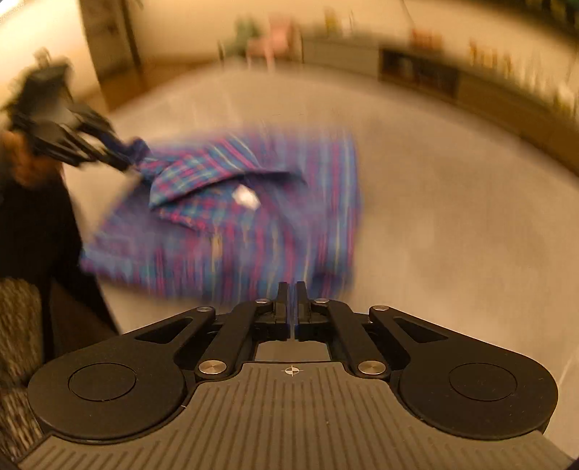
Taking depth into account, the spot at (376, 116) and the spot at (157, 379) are 58.4cm apart.
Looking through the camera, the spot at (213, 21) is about 226.3cm away.
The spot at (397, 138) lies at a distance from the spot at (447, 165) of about 10.9cm.
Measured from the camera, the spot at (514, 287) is 24.5cm away.
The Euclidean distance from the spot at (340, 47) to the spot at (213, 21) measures 191.0cm.
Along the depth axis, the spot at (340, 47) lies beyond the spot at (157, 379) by 140.0cm.
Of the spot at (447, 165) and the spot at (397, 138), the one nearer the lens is the spot at (447, 165).
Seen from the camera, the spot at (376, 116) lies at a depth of 51.7cm.
